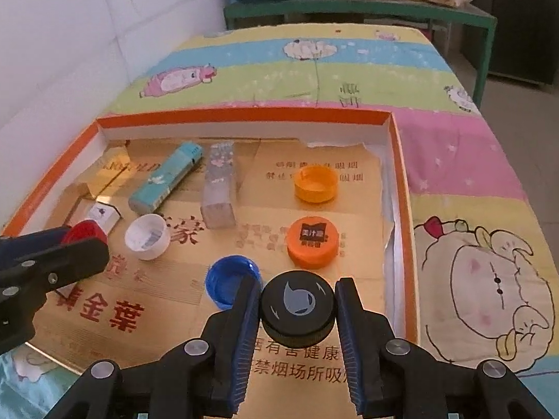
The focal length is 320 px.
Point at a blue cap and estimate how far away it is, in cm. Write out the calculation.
Location: (224, 278)
Endpoints: (208, 295), (253, 262)
Apparent span = sqrt((253 - 208)**2 + (295 - 262)**2) = 56 px
Actual span ~ 3.0 cm
Distance = focal length * actual span / apparent span = 320 * 3.0 / 56 = 17.1 cm
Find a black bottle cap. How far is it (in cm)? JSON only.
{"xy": [299, 301], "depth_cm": 11.5}
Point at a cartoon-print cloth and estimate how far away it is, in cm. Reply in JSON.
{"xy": [493, 298], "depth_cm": 15.8}
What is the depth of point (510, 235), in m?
0.189
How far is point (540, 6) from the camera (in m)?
1.179
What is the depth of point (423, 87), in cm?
34.9
